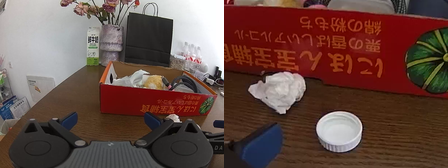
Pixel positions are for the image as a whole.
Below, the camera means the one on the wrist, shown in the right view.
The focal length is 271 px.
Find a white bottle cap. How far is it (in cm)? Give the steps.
Location: (338, 130)
Opposite edges: (316, 132), (362, 132)
Apparent span = 362 - 316 = 46 px
True span ≈ 3.0 cm
Distance from the camera = focal length * true span / apparent span = 271 * 3.0 / 46 = 17.7 cm
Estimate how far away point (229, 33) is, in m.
0.21
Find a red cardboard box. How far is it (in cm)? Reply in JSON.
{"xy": [331, 53], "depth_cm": 20.7}
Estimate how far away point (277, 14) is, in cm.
19.2
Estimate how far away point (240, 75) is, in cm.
23.6
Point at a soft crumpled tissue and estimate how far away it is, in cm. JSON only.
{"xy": [279, 90], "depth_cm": 19.3}
